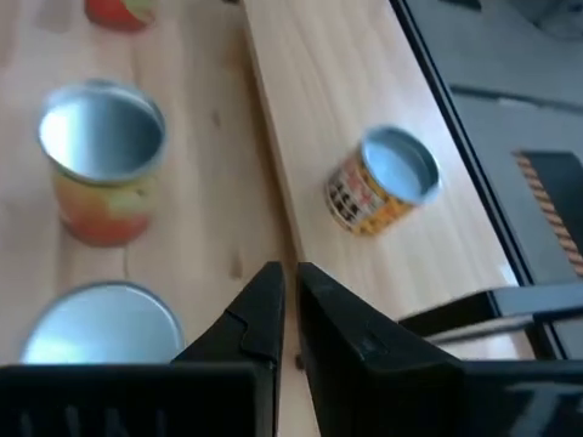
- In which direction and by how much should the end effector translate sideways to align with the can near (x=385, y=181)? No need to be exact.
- Right by 7 cm
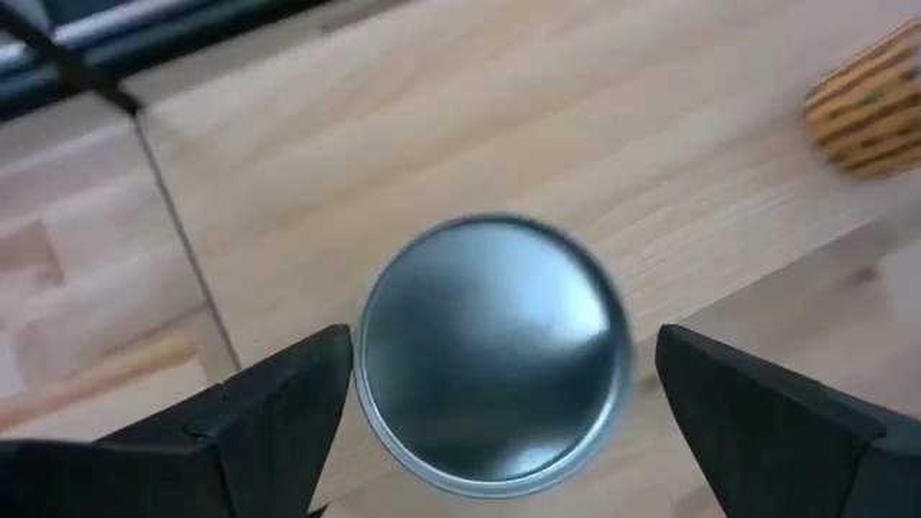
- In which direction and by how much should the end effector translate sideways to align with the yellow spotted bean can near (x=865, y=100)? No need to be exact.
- Right by 17 cm
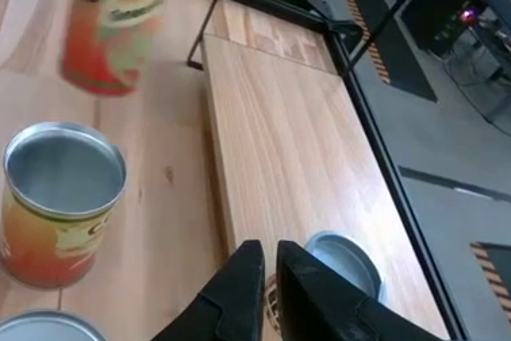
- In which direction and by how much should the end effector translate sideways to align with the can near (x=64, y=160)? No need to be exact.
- Left by 11 cm
